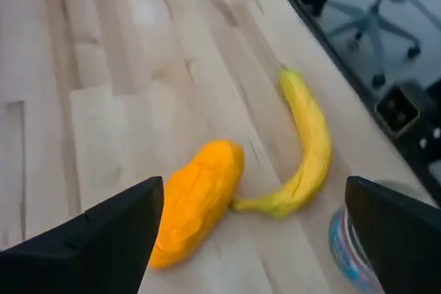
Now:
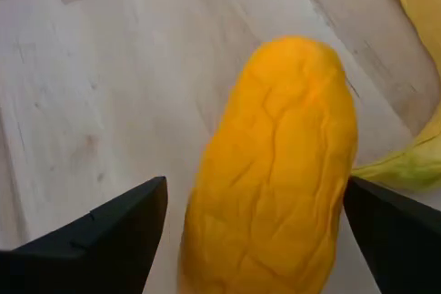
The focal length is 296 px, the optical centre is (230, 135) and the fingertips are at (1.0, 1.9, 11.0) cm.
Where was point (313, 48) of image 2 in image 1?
[228, 148]
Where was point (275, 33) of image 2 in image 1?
[224, 127]
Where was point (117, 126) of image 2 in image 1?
[133, 165]
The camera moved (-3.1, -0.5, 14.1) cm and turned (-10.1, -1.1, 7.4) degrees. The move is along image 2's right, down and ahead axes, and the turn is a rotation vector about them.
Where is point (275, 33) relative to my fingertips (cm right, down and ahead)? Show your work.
In image 1: (224, 127)
Lens distortion: small
With the camera's turn undone = (224, 127) rotated by (10.1, 1.1, -7.4) degrees = (225, 75)
Parallax in x = 225 - 275 = -50 px
Pixels from centre = 225 - 230 = -5 px
Depth = (focal length · move right - pixels from centre · move ahead) / parallax = (296 · (-3.1) - (-5) · 14.1) / (-50) = (-917.6 - (-70.5)) / (-50) = -847.1 / (-50) = 16.9 cm
Right of the camera = (x - centre x) · depth / focal length = (275 - 230) · 16.9 / 296 = 2.6 cm
Down from the camera = (y - centre y) · depth / focal length = (33 - 135) · 16.9 / 296 = -5.8 cm
Offset = (right, down, depth) - fingertips = (2.6, -5.8, 16.9) - (1.0, 1.9, 11.0) = (1.6, -7.7, 5.9) cm
Would closing now pinch that exact spot? no
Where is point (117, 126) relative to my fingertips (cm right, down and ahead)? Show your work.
In image 1: (133, 165)
Lens distortion: small
With the camera's turn undone = (133, 165) rotated by (10.1, 1.1, -7.4) degrees = (141, 125)
Parallax in x = 141 - 117 = 24 px
Pixels from centre = 141 - 230 = -89 px
Depth = (focal length · move right - pixels from centre · move ahead) / parallax = (296 · (-3.1) - (-89) · 14.1) / 24 = (-917.6 - (-1254.9)) / 24 = 337.3 / 24 = 14.1 cm
Right of the camera = (x - centre x) · depth / focal length = (117 - 230) · 14.1 / 296 = -5.4 cm
Down from the camera = (y - centre y) · depth / focal length = (126 - 135) · 14.1 / 296 = -0.4 cm
Offset = (right, down, depth) - fingertips = (-5.4, -0.4, 14.1) - (1.0, 1.9, 11.0) = (-6.4, -2.3, 3.1) cm
Would closing now pinch that exact spot? no
